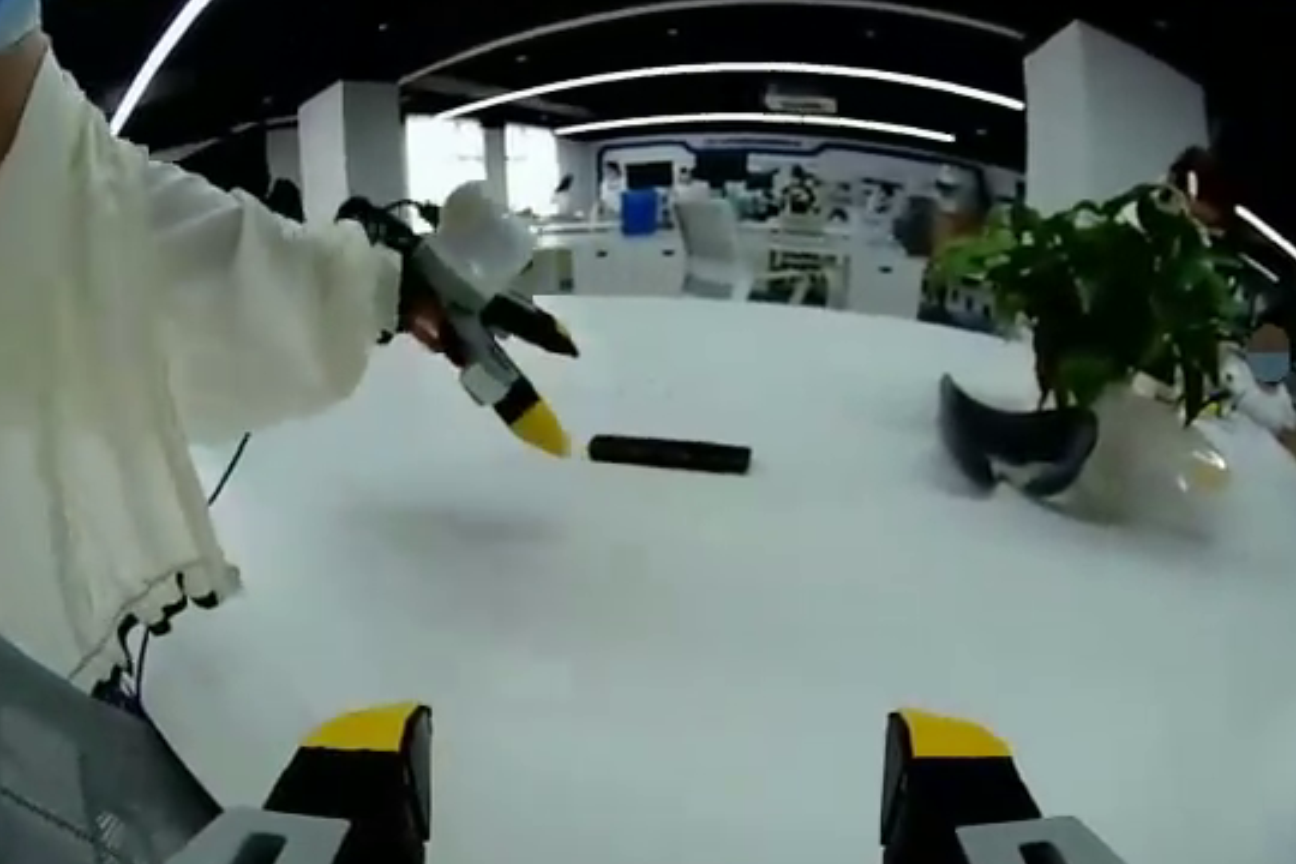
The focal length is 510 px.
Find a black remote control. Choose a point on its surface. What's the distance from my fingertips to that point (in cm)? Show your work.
Where the fingertips would meet: pixel (691, 676), depth ≈ 12.8 cm
Black remote control: pixel (625, 452), depth ≈ 46.1 cm
Forward = object depth - fingertip depth = 46.1 - 12.8 = 33.3 cm
Right of the fingertips ≈ -3.4 cm
Down from the fingertips ≈ -7.2 cm
Total distance = sqrt(forward^2 + right^2 + down^2) = sqrt(33.3^2 + (-3.4)^2 + (-7.2)^2) = 34.2 cm
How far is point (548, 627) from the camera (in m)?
0.291
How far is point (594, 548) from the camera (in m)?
0.356
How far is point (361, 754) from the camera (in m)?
0.077
